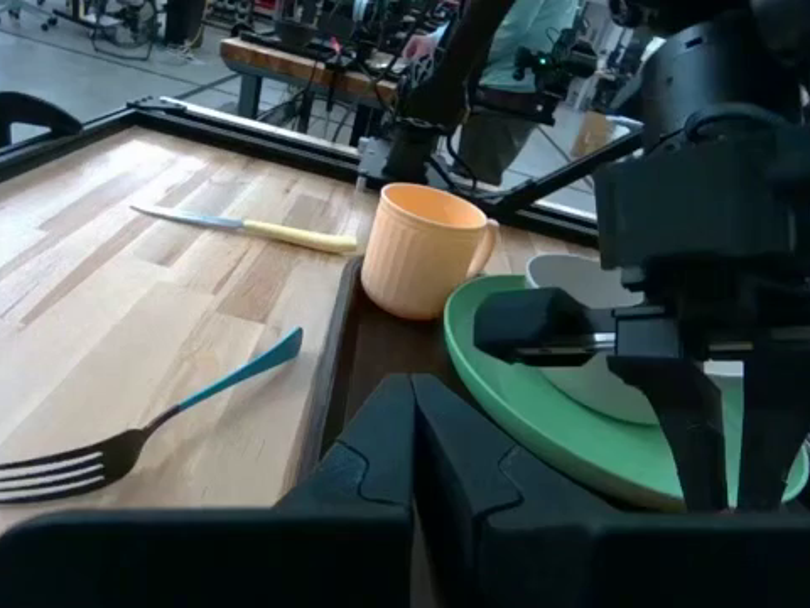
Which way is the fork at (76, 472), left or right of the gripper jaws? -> My answer: left.
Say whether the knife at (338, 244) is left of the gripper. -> Yep
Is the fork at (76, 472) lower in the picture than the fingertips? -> Yep.
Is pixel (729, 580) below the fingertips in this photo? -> Yep.
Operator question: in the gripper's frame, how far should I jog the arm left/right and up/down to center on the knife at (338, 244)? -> It's 3.9 cm left and 6.7 cm down.
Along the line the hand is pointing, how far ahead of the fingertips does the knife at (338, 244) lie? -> Around 42.1 cm forward.
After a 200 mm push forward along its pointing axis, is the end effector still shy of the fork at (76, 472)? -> Nope
